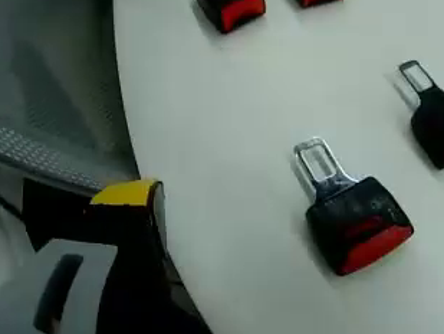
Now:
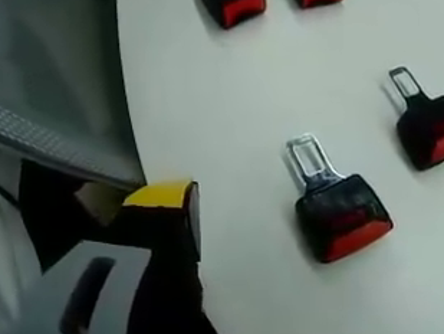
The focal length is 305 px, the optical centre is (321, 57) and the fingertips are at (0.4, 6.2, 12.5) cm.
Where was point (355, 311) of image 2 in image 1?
[377, 324]
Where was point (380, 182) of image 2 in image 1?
[396, 183]
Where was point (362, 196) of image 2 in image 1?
[378, 200]
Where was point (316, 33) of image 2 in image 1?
[319, 32]
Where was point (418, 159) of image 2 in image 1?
[437, 156]
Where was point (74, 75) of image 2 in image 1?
[75, 93]
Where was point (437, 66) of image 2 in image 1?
out of view
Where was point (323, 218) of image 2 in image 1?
[336, 227]
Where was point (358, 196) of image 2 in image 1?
[374, 200]
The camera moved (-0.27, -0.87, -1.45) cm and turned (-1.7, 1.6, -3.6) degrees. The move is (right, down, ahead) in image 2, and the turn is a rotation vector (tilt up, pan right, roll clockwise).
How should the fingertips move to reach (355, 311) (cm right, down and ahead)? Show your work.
Match in image 1: (377, 324)
Lens distortion: too large to triangulate
Depth by eye ~ 14.9 cm
Right of the camera ~ 2.3 cm
Down from the camera ~ 16.8 cm
Offset = (right, down, depth) - fingertips = (2.3, 16.8, 14.9) - (0.4, 6.2, 12.5) = (1.9, 10.6, 2.4) cm
Between the fingers? no
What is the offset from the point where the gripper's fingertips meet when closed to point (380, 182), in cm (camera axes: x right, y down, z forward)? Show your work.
Match in image 1: (396, 183)
Lens distortion: too large to triangulate
Depth by eye ~ 21.5 cm
Right of the camera ~ 4.5 cm
Down from the camera ~ 9.4 cm
Offset = (right, down, depth) - fingertips = (4.5, 9.4, 21.5) - (0.4, 6.2, 12.5) = (4.1, 3.2, 9.0) cm
Between the fingers? no
